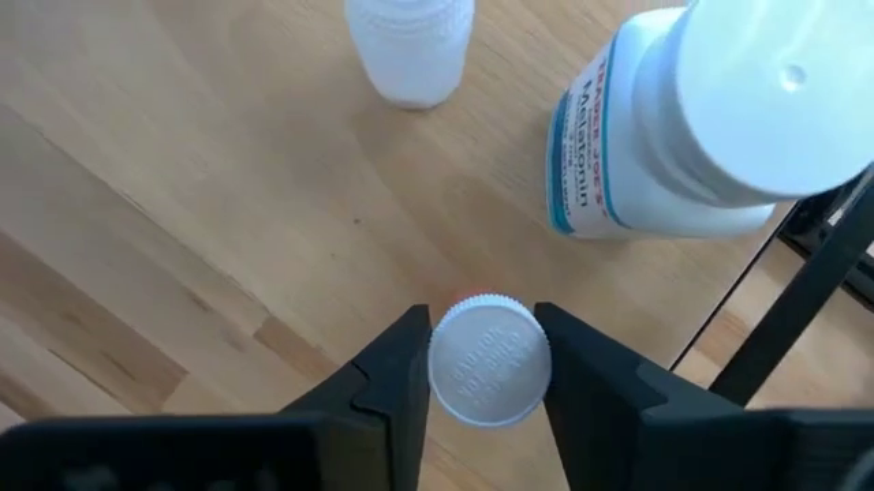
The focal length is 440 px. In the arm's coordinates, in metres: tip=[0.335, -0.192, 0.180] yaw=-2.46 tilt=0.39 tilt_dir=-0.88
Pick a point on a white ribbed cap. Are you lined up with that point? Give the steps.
White ribbed cap: at (488, 362)
Spot straight below the gripper: (490, 321)
Gap right in the picture ≈ -0.002 m
Gap up in the picture ≈ -0.006 m
Picture right, in the arm's axes = (cos(yaw), sin(yaw)) = (cos(-2.46), sin(-2.46)) = (-0.777, -0.630)
Picture up, in the arm's axes = (-sin(yaw), cos(yaw)) = (0.630, -0.777)
Move = gap right * picture right + gap up * picture up = -0.002 * (-0.777, -0.630) + (-0.006) * (0.630, -0.777) = (-0.002, 0.006) m
Target = tip + move = (0.335, -0.192) + (-0.002, 0.006) = (0.333, -0.186) m
Distance to move = sqrt((-0.002)^2 + 0.006^2) = 0.006 m
Lined up (within 0.02 m)? 0.006 < 0.02, so yes
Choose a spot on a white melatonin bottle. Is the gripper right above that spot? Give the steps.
White melatonin bottle: at (690, 130)
Spot straight below the gripper: (490, 321)
Gap right in the picture ≈ 0.028 m
Gap up in the picture ≈ 0.036 m
Picture right, in the arm's axes = (cos(yaw), sin(yaw)) = (cos(-2.46), sin(-2.46)) = (-0.777, -0.630)
Picture up, in the arm's axes = (-sin(yaw), cos(yaw)) = (0.630, -0.777)
Move = gap right * picture right + gap up * picture up = 0.028 * (-0.777, -0.630) + 0.036 * (0.630, -0.777) = (0.001, -0.046) m
Target = tip + move = (0.335, -0.192) + (0.001, -0.046) = (0.336, -0.238) m
Distance to move = sqrt(0.001^2 + (-0.046)^2) = 0.046 m
Lined up (within 0.02 m)? 0.046 >= 0.02, so no
